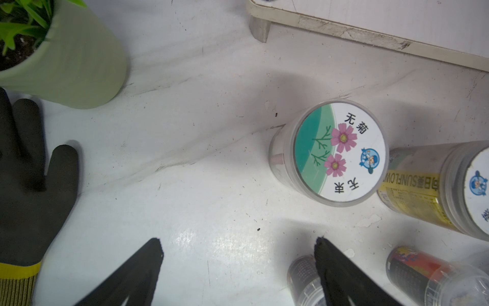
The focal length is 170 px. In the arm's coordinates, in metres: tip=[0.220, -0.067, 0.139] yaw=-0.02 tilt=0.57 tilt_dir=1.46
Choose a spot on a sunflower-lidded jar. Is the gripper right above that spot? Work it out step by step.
Sunflower-lidded jar: pixel (328, 153)
Spot straight below the gripper: (234, 203)
Gap right in the image ≈ 0.073 m
Gap up in the image ≈ 0.051 m
Image right, in the arm's axes = (cos(yaw), sin(yaw)) = (cos(-0.02), sin(-0.02)) = (1.000, -0.020)
Image up, in the arm's axes = (-sin(yaw), cos(yaw)) = (0.020, 1.000)
Move = gap right × image right + gap up × image up = 0.073 × (1.000, -0.020) + 0.051 × (0.020, 1.000) = (0.074, 0.050) m
Goal = tip + move = (0.220, -0.067) + (0.074, 0.050) = (0.294, -0.017) m
Distance to move = √(0.074² + 0.050²) = 0.089 m
Lined up (within 0.02 m)? 0.089 ≥ 0.02, so no
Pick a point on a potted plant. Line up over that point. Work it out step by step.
Potted plant: pixel (63, 63)
Spot straight below the gripper: (234, 203)
Gap right in the image ≈ -0.142 m
Gap up in the image ≈ 0.122 m
Image right, in the arm's axes = (cos(yaw), sin(yaw)) = (cos(-0.02), sin(-0.02)) = (1.000, -0.020)
Image up, in the arm's axes = (-sin(yaw), cos(yaw)) = (0.020, 1.000)
Move = gap right × image right + gap up × image up = -0.142 × (1.000, -0.020) + 0.122 × (0.020, 1.000) = (-0.140, 0.125) m
Goal = tip + move = (0.220, -0.067) + (-0.140, 0.125) = (0.080, 0.058) m
Distance to move = √((-0.140)² + 0.125²) = 0.188 m
Lined up before moving (within 0.02 m)? 0.188 ≥ 0.02, so no
